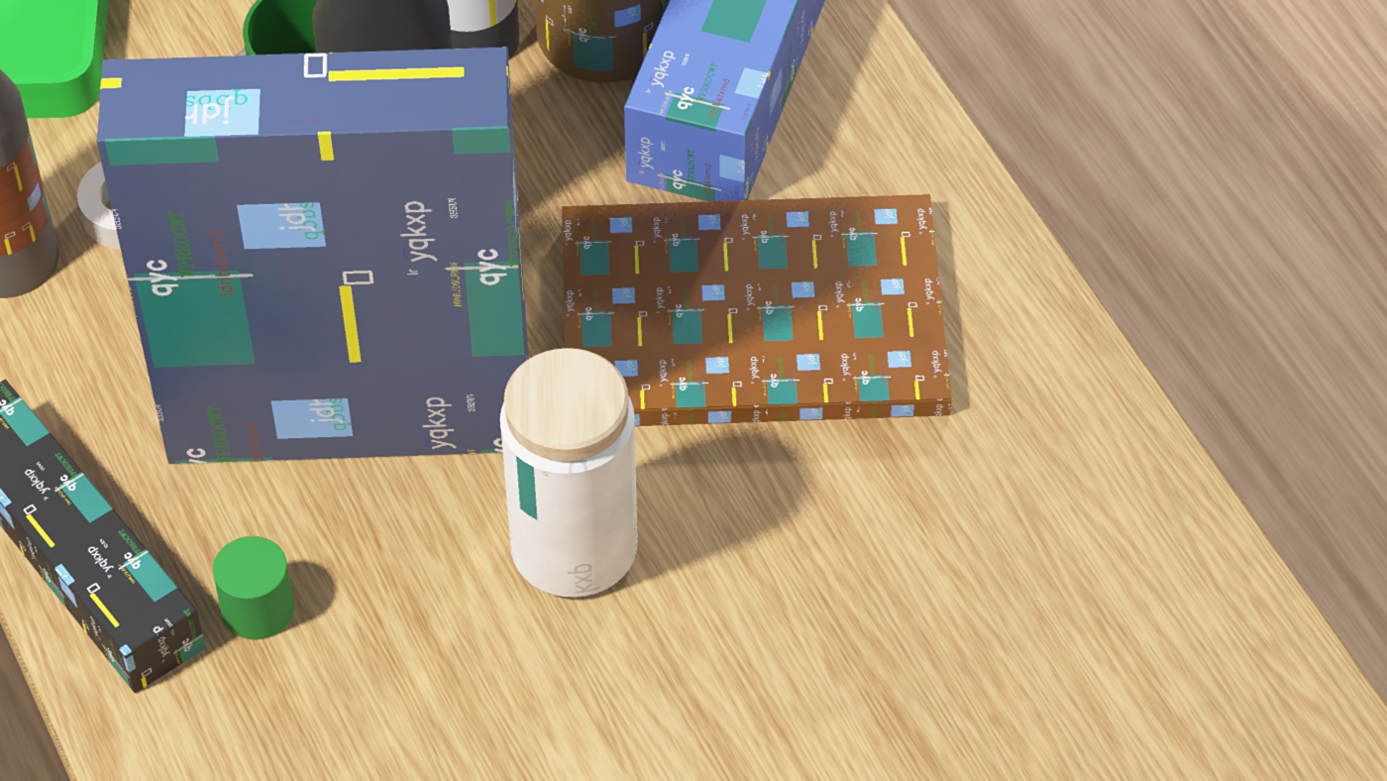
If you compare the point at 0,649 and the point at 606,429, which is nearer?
the point at 606,429

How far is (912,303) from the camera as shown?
78.67 inches

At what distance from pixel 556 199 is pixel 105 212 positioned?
0.269 m

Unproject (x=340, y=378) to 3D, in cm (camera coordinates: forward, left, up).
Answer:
(189.0, 19.5, 0.7)

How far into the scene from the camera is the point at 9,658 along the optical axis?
262.1cm

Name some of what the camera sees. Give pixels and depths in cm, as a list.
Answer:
- cylinder (254, 587): 185.2 cm
- box (320, 249): 179.6 cm

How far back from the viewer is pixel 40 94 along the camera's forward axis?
2.083 meters

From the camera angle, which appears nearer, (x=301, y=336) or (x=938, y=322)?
(x=301, y=336)

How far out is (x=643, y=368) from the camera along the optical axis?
197.1 centimetres

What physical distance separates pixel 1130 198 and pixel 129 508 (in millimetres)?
1194

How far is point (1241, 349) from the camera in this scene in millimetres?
2791

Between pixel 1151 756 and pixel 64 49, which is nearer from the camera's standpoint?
pixel 1151 756

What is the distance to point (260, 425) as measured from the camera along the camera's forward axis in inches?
75.73

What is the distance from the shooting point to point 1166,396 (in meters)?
1.979

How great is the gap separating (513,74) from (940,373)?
349 mm

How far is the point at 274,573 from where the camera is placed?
1.857 metres

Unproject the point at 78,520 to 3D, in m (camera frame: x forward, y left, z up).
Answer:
(1.880, 0.338, -0.072)

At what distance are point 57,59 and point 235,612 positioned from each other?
0.443 meters
